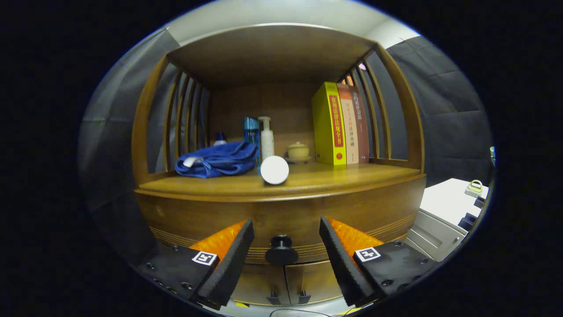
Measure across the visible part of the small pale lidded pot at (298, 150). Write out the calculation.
Real size ~ 8.5 cm
Edge pixels: (284, 153), (309, 151)
Size in pixels = sqrt((309 - 284)**2 + (153 - 151)**2) = 25 px
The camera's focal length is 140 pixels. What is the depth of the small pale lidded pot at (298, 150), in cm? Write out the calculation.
Distance from the camera = focal length * real size / size in pixels = 140 * 8.5 / 25 = 47.6 cm
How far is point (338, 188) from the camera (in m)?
0.19
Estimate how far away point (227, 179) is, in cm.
25.8
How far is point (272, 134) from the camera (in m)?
0.50
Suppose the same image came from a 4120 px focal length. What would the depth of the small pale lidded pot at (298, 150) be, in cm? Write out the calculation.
Distance from the camera = focal length * real size / size in pixels = 4120 * 8.5 / 25 = 1400.8 cm
